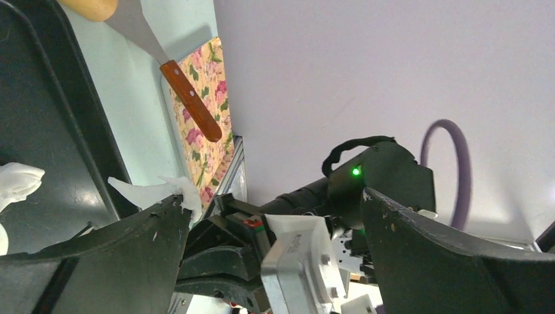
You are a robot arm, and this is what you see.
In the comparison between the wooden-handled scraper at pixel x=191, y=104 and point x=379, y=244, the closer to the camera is point x=379, y=244.
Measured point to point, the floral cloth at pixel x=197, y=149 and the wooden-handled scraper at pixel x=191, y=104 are 195 millimeters apart.
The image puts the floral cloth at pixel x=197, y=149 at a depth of 539 millimeters.
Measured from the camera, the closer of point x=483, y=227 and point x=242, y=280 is point x=242, y=280.
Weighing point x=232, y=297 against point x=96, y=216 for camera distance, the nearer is point x=232, y=297.
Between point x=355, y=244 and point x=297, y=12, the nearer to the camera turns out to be point x=355, y=244.
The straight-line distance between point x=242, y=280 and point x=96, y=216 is 215 millimeters.
